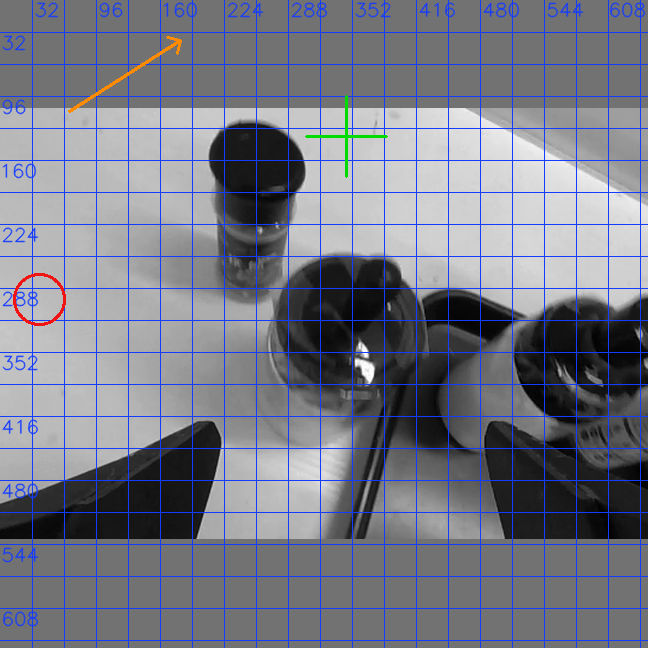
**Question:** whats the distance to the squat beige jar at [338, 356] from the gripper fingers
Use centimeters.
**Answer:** 3.8cm

